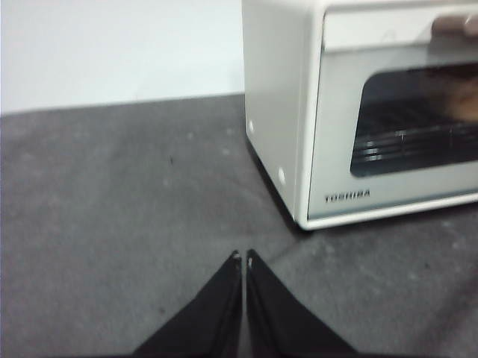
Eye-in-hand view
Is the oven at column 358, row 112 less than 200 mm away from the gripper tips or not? Yes
